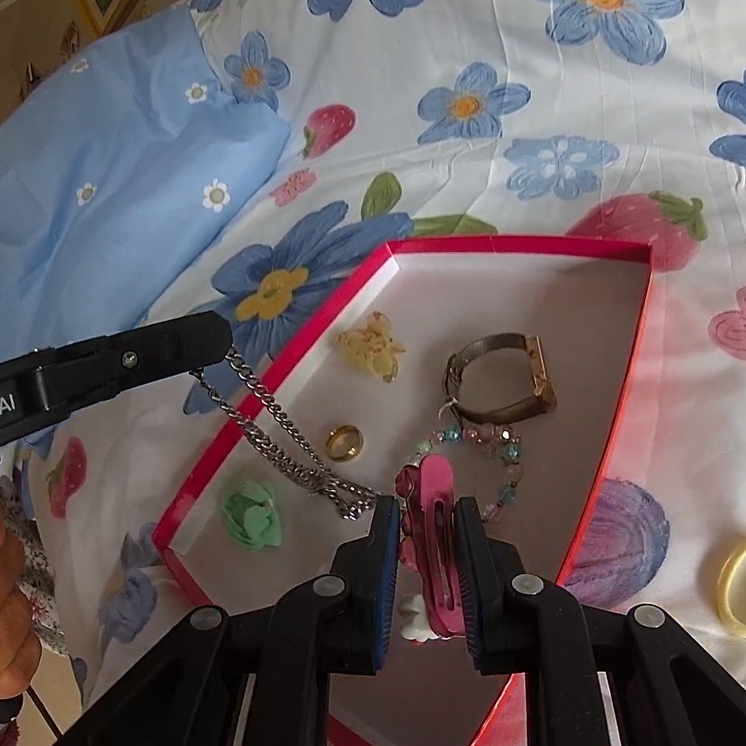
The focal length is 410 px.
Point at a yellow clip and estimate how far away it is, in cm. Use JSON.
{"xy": [370, 345], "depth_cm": 24.1}
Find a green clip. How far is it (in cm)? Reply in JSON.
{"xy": [254, 518], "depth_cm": 19.4}
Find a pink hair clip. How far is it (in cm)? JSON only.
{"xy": [432, 532], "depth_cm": 11.9}
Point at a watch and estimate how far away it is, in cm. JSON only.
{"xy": [500, 381], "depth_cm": 21.5}
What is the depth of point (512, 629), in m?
0.071
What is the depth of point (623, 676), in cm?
6.0
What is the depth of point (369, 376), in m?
0.259
